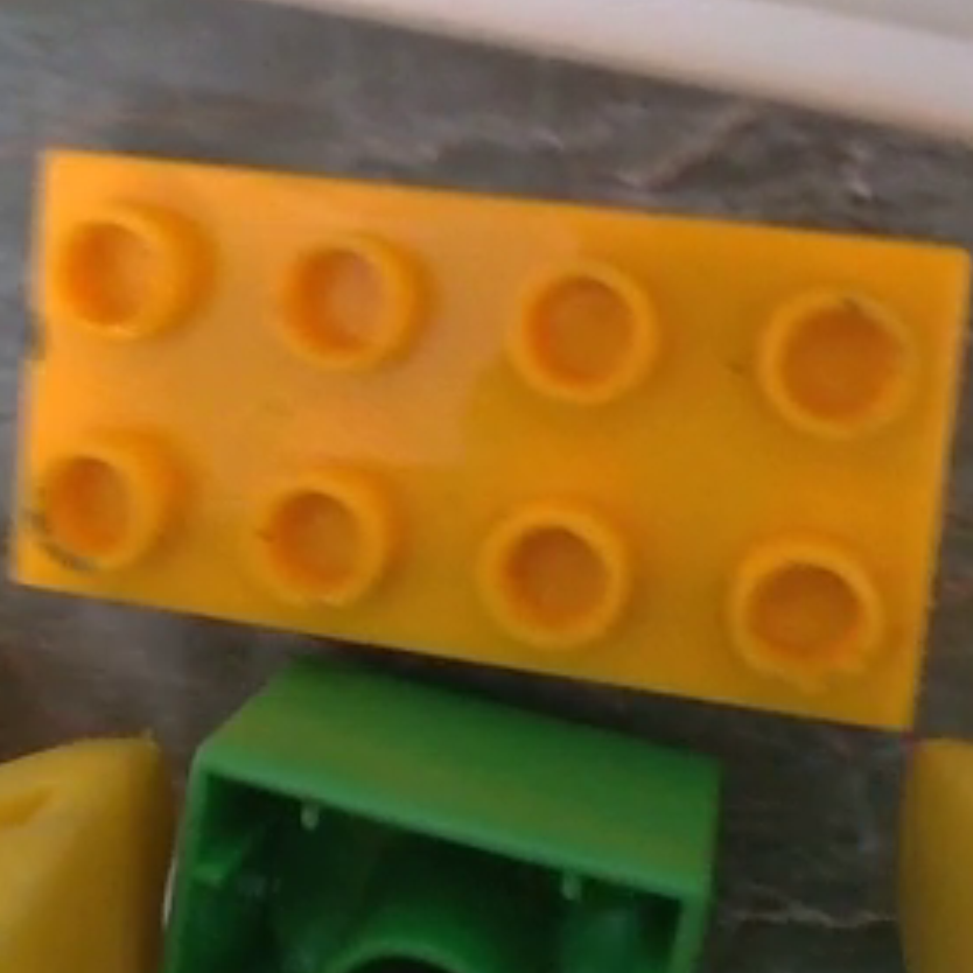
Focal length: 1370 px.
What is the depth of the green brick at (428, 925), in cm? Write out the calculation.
Real size: about 3.2 cm
Endpoints: (165, 893), (697, 958)
Size in the image = sqrt((697 - 165)^2 + (958 - 893)^2) = 536 px
Depth = focal length * real size / size in the image = 1370 * 3.2 / 536 = 8.2 cm
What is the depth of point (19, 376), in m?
0.108
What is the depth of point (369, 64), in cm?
10.1
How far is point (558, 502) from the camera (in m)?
0.090
